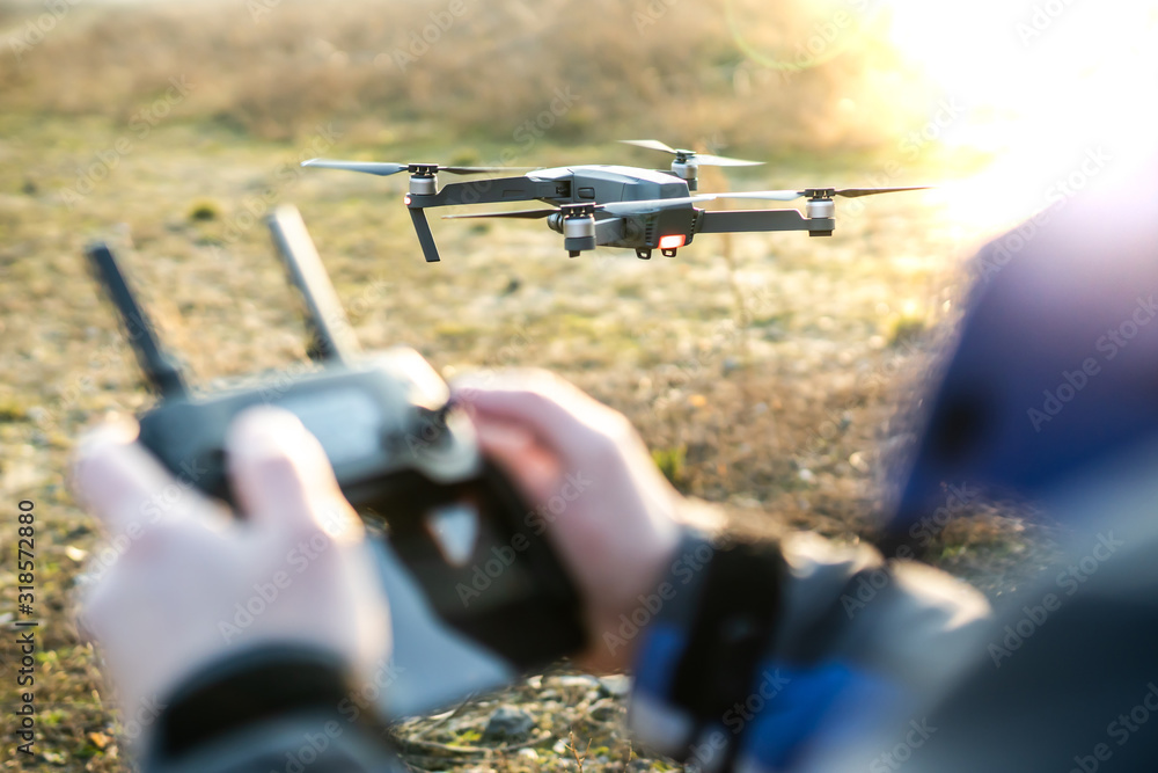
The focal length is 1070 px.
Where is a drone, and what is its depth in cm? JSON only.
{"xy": [608, 199], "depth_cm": 86.6}
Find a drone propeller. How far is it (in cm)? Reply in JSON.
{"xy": [396, 168], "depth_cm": 94.7}
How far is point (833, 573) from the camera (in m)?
1.057
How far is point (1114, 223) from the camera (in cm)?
73.1
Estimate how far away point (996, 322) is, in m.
0.809
